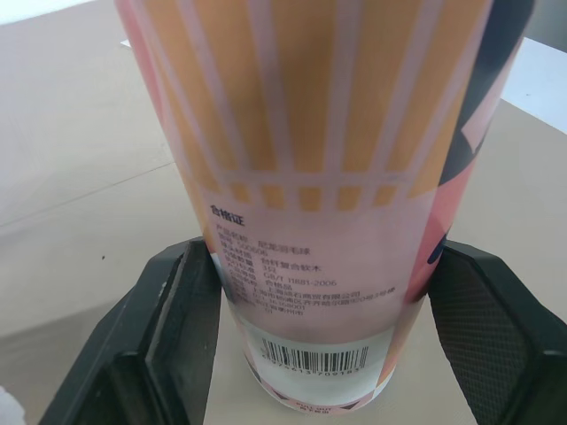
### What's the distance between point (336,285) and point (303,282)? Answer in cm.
0.6 cm.

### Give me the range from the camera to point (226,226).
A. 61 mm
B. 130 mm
A

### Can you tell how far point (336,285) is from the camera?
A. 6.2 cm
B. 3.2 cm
A

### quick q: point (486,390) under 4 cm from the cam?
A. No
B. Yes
A

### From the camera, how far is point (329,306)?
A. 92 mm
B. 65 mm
B

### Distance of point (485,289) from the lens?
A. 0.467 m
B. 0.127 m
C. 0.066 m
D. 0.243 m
C

